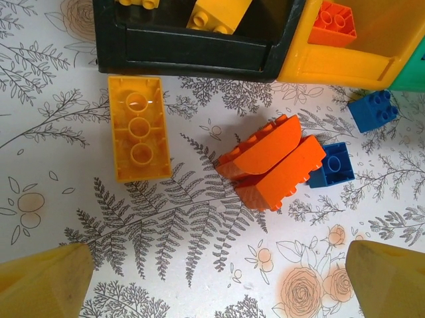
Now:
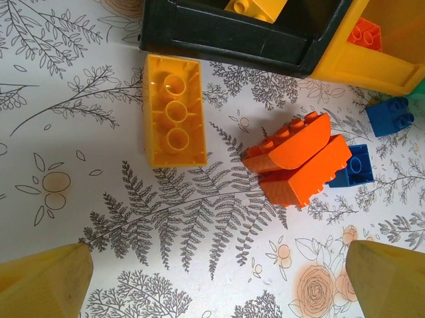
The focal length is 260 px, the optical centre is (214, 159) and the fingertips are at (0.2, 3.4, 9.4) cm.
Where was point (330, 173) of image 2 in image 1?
[303, 174]
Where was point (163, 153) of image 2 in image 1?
[127, 168]
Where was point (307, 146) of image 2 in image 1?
[275, 150]
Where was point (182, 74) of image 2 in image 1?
[146, 91]
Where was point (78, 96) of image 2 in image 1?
[48, 120]
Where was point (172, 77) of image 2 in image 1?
[134, 95]
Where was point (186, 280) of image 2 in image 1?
[163, 288]
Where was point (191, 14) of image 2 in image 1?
[143, 35]
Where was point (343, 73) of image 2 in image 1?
[312, 74]
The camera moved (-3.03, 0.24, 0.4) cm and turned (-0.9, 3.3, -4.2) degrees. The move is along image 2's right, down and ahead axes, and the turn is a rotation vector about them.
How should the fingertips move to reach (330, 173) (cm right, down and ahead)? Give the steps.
Same point in image 1: (303, 174)
Lens distortion: small
Without the rotation = (303, 174) rotated by (0.9, -3.3, 4.2) degrees = (285, 175)
Shift in x = 285 - 330 = -45 px
Pixels from centre = 285 - 214 = 71 px
Depth = (focal length * move right - pixels from centre * move ahead) / shift = (260 * (-3.03) - 71 * 0.4) / (-45) = (-787.8 - 28.4) / (-45) = -816.2 / (-45) = 18.1 cm
Right of the camera = (x - centre x) * depth / focal length = (330 - 214) * 18.1 / 260 = 8.1 cm
Down from the camera = (y - centre y) * depth / focal length = (173 - 159) * 18.1 / 260 = 1.0 cm
Offset = (right, down, depth) - fingertips = (8.1, 1.0, 18.1) - (0.2, 3.4, 9.4) = (7.9, -2.4, 8.7) cm
Between the fingers? no
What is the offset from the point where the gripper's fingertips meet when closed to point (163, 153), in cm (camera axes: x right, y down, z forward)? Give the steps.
Same point in image 1: (127, 168)
Lens distortion: small
Without the rotation = (127, 168) rotated by (0.9, -3.3, 4.2) degrees = (110, 157)
Shift in x = 110 - 163 = -53 px
Pixels from centre = 110 - 214 = -104 px
Depth = (focal length * move right - pixels from centre * move ahead) / shift = (260 * (-3.03) - (-104) * 0.4) / (-53) = (-787.8 - (-41.6)) / (-53) = -746.2 / (-53) = 14.1 cm
Right of the camera = (x - centre x) * depth / focal length = (163 - 214) * 14.1 / 260 = -2.8 cm
Down from the camera = (y - centre y) * depth / focal length = (153 - 159) * 14.1 / 260 = -0.3 cm
Offset = (right, down, depth) - fingertips = (-2.8, -0.3, 14.1) - (0.2, 3.4, 9.4) = (-3.0, -3.7, 4.7) cm
Between the fingers? no
